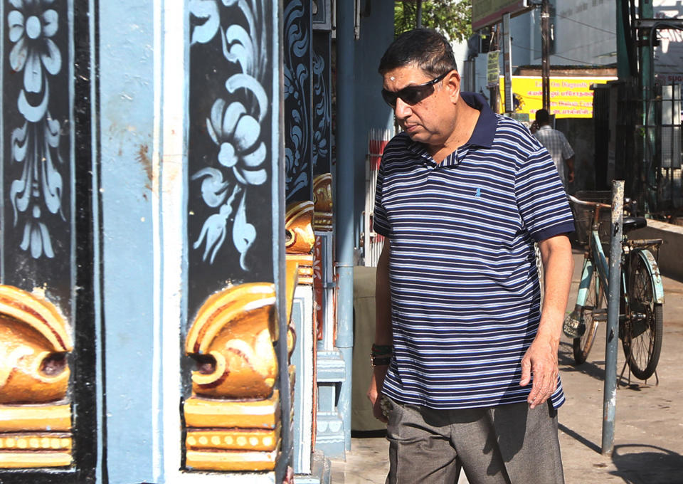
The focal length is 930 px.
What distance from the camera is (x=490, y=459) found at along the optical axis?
2842mm

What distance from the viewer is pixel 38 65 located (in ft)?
6.91

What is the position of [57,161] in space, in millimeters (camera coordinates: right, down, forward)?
(-643, -183, 2107)

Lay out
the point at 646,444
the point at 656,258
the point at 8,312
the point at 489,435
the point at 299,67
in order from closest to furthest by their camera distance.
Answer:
the point at 8,312, the point at 489,435, the point at 299,67, the point at 646,444, the point at 656,258

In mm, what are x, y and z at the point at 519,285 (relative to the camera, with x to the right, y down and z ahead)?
(533, 131, 2787)

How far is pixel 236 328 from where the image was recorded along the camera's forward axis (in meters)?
2.09

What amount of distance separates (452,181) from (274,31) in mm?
882

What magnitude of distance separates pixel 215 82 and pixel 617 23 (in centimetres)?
1609

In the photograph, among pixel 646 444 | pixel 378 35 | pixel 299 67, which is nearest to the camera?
pixel 299 67

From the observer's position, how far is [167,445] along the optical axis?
2154 millimetres

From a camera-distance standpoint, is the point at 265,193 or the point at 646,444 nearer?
the point at 265,193

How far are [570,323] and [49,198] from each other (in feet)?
18.5

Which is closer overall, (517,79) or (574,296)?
(574,296)

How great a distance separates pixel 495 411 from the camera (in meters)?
2.78

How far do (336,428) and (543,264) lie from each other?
279cm

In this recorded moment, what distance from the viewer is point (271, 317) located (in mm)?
2107

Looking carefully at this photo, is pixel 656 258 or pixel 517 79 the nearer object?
pixel 656 258

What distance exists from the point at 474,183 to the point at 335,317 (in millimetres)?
2883

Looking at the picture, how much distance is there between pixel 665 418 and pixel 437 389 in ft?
12.4

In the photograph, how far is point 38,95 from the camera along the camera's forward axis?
2107mm

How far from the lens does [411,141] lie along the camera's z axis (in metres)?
2.97

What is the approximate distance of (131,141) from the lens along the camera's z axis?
82.4 inches

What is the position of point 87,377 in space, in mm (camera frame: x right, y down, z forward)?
(-582, 311, 2139)
